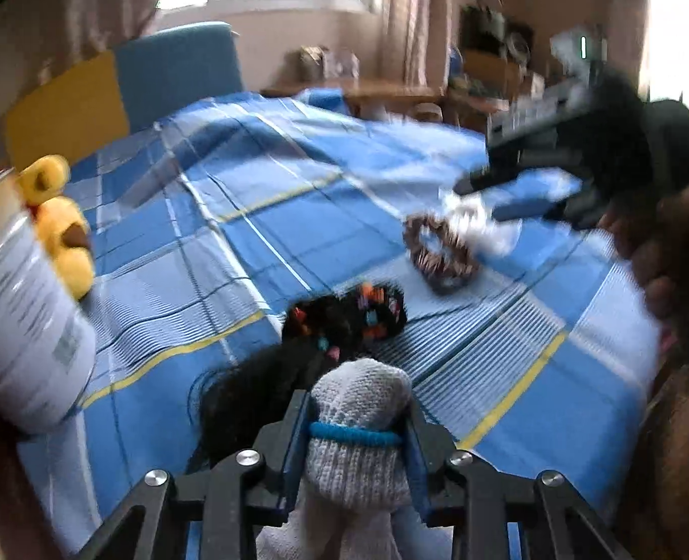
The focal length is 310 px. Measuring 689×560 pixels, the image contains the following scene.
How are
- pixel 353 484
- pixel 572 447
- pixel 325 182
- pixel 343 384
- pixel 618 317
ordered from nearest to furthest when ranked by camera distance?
pixel 353 484, pixel 343 384, pixel 572 447, pixel 618 317, pixel 325 182

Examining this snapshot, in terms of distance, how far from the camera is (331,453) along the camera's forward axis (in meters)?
0.086

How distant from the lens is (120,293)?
23.6 centimetres

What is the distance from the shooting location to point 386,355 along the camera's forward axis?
7.38 inches

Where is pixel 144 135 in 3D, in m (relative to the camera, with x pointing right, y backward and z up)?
(-0.482, -0.585, 0.367)

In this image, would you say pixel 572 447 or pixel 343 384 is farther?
pixel 572 447

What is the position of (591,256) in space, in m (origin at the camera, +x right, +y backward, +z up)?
(0.279, -0.272, 0.037)

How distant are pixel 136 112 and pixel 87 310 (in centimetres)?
71.5

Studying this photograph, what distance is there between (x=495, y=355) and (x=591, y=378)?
0.261 ft

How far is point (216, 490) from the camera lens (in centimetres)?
5.6

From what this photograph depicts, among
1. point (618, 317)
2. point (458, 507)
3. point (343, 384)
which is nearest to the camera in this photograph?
point (458, 507)

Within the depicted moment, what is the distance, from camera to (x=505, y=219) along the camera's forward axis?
21.7cm

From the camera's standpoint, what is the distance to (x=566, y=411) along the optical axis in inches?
5.65

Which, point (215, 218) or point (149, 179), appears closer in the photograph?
point (215, 218)

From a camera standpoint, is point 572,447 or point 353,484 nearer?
point 353,484

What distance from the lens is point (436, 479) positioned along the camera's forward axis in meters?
0.064

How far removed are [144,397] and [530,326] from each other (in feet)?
0.908

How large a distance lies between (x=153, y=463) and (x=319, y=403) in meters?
0.120

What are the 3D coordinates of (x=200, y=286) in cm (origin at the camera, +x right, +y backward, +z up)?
(-12.0, -24.1, -0.3)

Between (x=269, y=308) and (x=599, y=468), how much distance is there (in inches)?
9.67

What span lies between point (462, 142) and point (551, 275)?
0.390 m

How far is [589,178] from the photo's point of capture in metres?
0.134

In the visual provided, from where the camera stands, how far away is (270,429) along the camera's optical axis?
0.085 meters
